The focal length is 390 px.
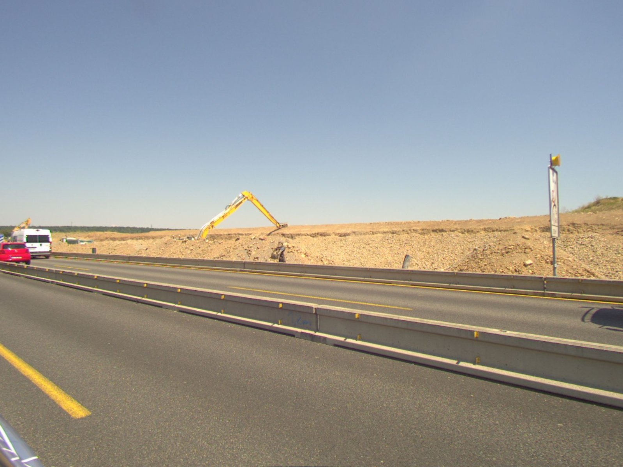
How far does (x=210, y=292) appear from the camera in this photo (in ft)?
36.3

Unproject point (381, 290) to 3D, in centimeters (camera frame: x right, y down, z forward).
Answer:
(199, 159, 1107)

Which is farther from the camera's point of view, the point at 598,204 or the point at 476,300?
the point at 598,204

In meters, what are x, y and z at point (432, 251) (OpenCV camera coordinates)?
(12.11, 1.73, 38.97)

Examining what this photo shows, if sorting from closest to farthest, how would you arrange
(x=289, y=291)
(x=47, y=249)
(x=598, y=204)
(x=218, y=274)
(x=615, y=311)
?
(x=615, y=311)
(x=289, y=291)
(x=218, y=274)
(x=47, y=249)
(x=598, y=204)

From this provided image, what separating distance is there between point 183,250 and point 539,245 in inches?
985

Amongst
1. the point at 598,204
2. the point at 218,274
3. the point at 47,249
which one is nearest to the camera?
the point at 218,274

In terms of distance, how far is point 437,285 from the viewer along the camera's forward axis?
38.4 feet

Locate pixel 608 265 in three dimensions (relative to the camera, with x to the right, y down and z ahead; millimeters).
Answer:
(21806, 2285, 28862)

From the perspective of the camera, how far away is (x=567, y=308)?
8.24m

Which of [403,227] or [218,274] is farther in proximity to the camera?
[403,227]

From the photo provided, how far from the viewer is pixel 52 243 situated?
3235 centimetres

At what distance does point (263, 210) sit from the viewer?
184 ft

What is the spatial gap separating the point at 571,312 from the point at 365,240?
38.7 meters

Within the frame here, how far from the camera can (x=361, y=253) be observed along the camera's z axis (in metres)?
43.9

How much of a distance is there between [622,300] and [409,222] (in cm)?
3708

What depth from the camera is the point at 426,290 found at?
438 inches

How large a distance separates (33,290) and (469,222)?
3806cm

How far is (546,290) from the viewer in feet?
32.5

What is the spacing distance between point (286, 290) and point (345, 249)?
3503 cm

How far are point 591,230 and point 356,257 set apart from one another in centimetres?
2141

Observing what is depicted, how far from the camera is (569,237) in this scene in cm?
3308

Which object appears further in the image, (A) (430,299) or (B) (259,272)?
(B) (259,272)
